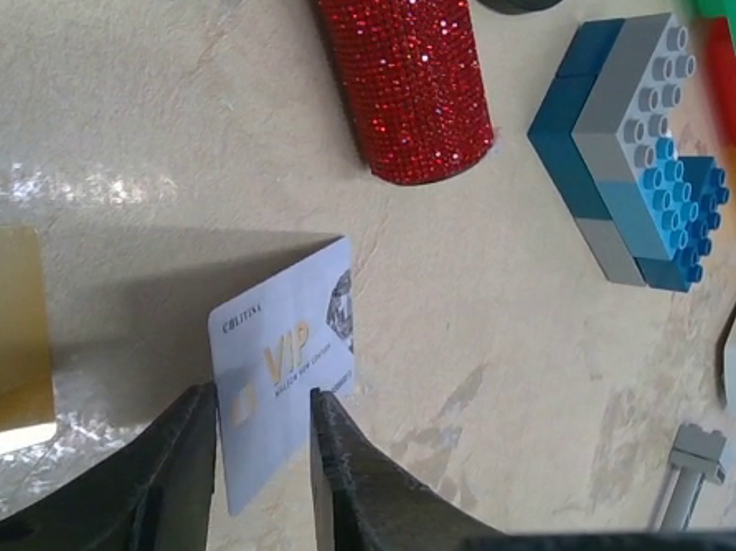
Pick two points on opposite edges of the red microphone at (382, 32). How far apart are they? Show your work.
Actual span ~ 3.8 cm
Endpoints: (331, 45), (467, 11)
Apparent span = sqrt((467 - 331)**2 + (45 - 11)**2) = 140 px
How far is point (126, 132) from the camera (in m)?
0.157
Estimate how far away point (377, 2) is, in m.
0.166
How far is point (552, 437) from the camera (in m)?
0.343
